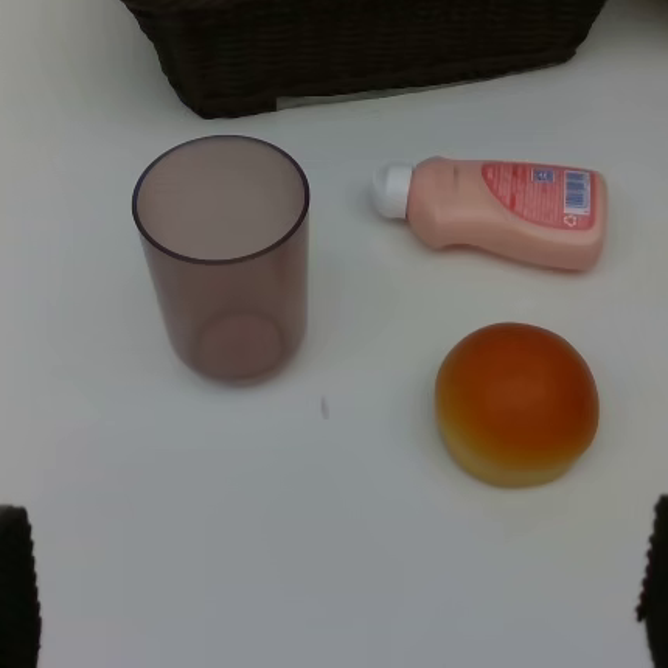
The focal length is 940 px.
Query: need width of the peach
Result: 6.6 centimeters
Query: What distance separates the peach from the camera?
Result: 37.5 centimeters
